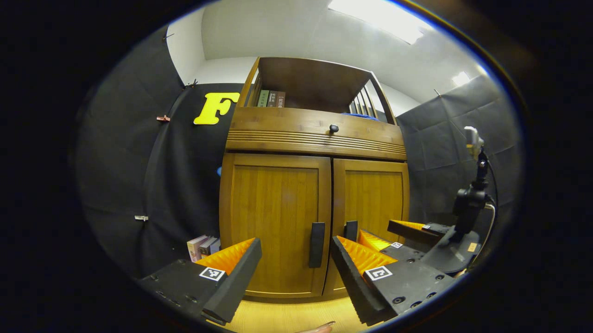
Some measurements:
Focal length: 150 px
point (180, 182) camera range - 70.4 centimeters
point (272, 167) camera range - 36.1 centimeters
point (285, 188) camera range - 35.5 centimeters
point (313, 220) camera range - 34.4 centimeters
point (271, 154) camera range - 36.9 centimeters
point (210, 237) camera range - 54.3 centimeters
